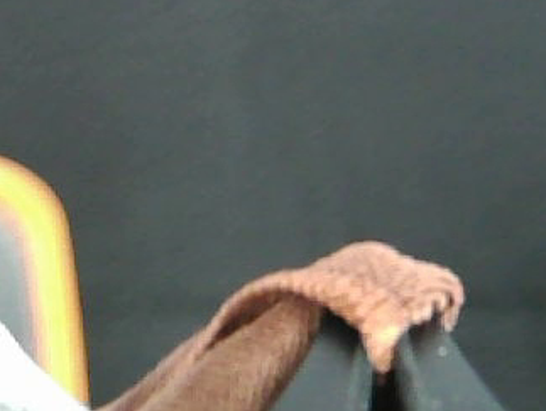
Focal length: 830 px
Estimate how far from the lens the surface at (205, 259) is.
648 mm
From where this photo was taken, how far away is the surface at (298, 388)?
91 mm
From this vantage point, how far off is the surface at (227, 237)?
664 mm
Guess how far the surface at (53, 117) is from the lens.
673 mm
